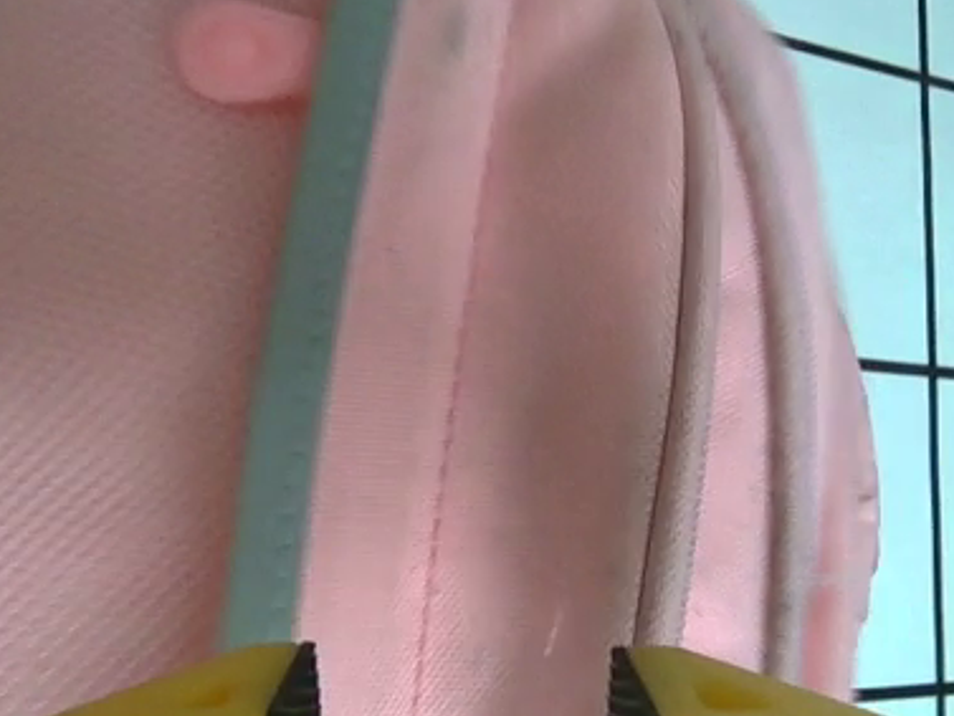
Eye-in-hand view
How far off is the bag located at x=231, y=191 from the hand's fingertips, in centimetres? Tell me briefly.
Looks like 16.7 centimetres.

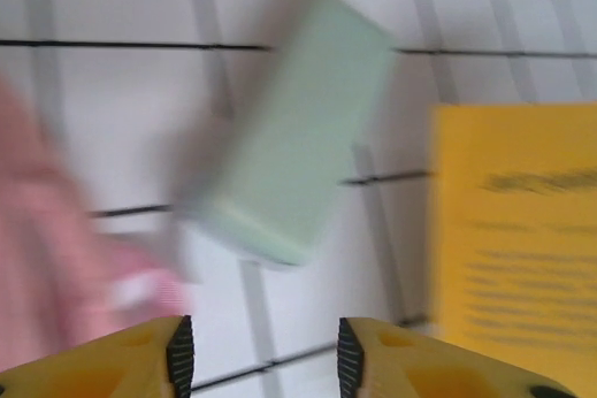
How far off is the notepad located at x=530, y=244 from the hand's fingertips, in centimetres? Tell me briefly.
Looks like 20.1 centimetres.

